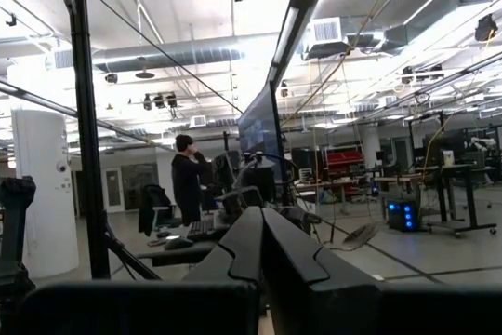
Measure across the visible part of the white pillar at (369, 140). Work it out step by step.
Physical size ≈ 71.0 cm
Opposite edges: (367, 126), (374, 166)
Size in pixels = √((374 - 367)² + (166 - 126)²) = 41 px
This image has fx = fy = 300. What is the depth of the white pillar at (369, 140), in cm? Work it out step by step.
Distance from the camera = focal length · physical size / size in pixels = 300 · 71.0 / 41 = 519.5 cm
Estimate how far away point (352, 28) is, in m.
3.536
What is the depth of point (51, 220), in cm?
360.1
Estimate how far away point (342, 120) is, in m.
5.333
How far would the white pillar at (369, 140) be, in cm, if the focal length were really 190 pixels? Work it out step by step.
Distance from the camera = focal length · physical size / size in pixels = 190 · 71.0 / 41 = 329.0 cm
